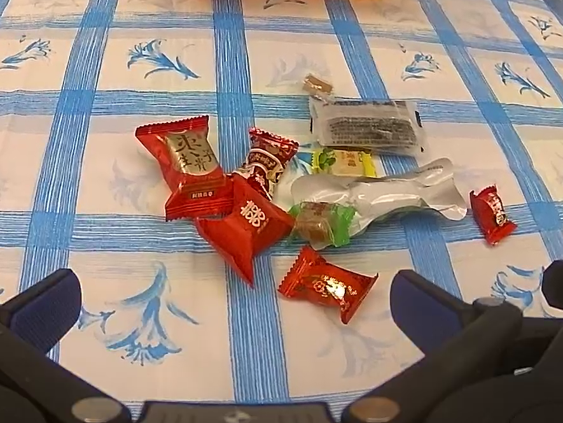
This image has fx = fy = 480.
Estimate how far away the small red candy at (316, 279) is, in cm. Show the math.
Real span ~ 4.3 cm
Endpoints: (291, 268), (362, 300)
Span in pixels = sqrt((362 - 291)**2 + (300 - 268)**2) = 78 px
Depth = focal length * real span / span in pixels = 480 * 4.3 / 78 = 26.5 cm
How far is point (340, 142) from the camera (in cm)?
31.7
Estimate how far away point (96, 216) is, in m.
0.279
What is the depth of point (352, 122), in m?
0.323
